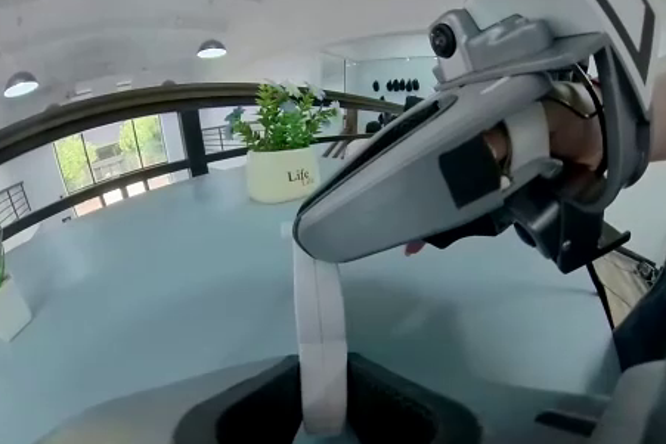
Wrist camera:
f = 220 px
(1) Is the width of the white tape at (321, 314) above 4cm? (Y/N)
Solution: N.
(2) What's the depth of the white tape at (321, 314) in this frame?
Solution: About 3.1in.
